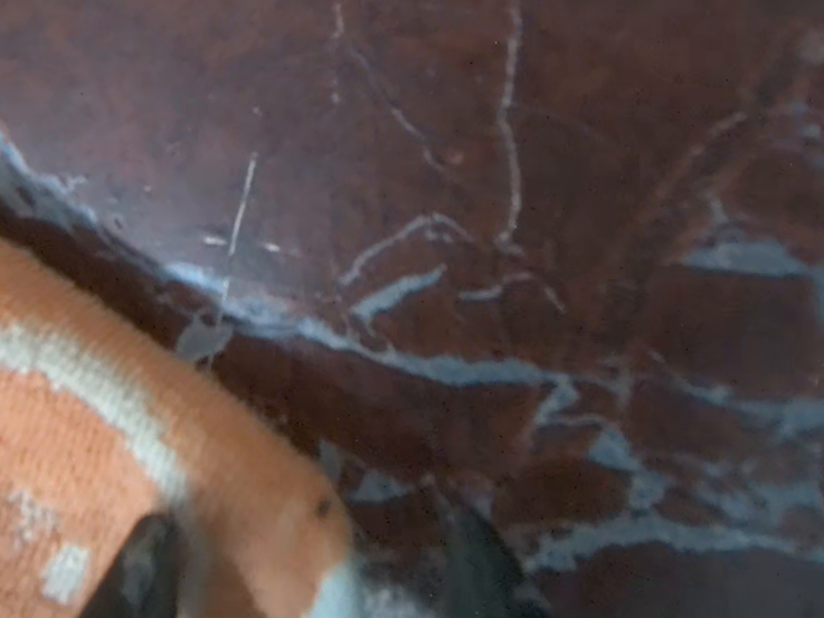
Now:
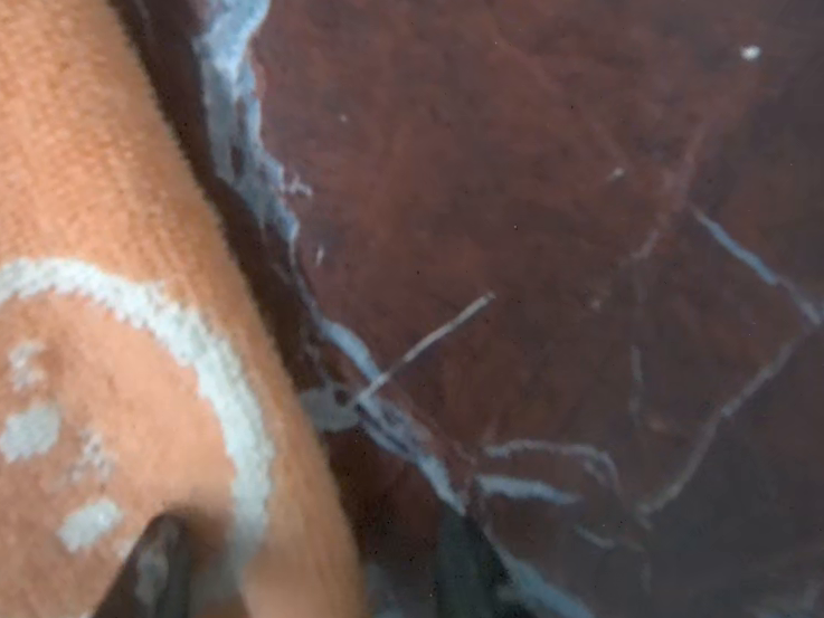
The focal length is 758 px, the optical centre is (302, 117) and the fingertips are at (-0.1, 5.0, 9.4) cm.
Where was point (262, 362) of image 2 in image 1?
[100, 331]
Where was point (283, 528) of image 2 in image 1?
[197, 455]
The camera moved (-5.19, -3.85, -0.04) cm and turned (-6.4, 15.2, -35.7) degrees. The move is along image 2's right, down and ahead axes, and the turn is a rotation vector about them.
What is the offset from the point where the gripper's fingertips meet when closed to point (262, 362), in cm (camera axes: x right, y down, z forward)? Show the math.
Same point in image 1: (100, 331)
Lens distortion: small
Corrected for the turn = (100, 331) rotated by (6.4, -15.2, 35.7) degrees = (-195, 29)
Parallax in x = -195 - 262 = -457 px
Pixels from centre = -195 - 302 = -497 px
Depth = (focal length * move right - pixels from centre * move ahead) / parallax = (758 * (-5.19) - (-497) * (-0.04)) / (-457) = (-3934.02 - 19.88) / (-457) = -3953.9 / (-457) = 8.7 cm
Right of the camera ≈ -0.5 cm
Down from the camera ≈ 2.6 cm
From the fingertips = (right, down, depth) - fingertips = (-0.5, 2.6, 8.7) - (-0.1, 5.0, 9.4) = (-0.4, -2.4, -0.7) cm
Between the fingers? no
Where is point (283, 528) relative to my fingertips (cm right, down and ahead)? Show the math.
Same point in image 1: (197, 455)
Lens distortion: small
Corrected for the turn = (197, 455) rotated by (6.4, -15.2, 35.7) degrees = (-172, 198)
Parallax in x = -172 - 283 = -455 px
Pixels from centre = -172 - 302 = -474 px
Depth = (focal length * move right - pixels from centre * move ahead) / parallax = (758 * (-5.19) - (-474) * (-0.04)) / (-455) = (-3934.02 - 18.96) / (-455) = -3952.98 / (-455) = 8.7 cm
Right of the camera ≈ -0.2 cm
Down from the camera ≈ 4.4 cm
From the fingertips = (right, down, depth) - fingertips = (-0.2, 4.4, 8.7) - (-0.1, 5.0, 9.4) = (-0.1, -0.6, -0.7) cm
Between the fingers? yes
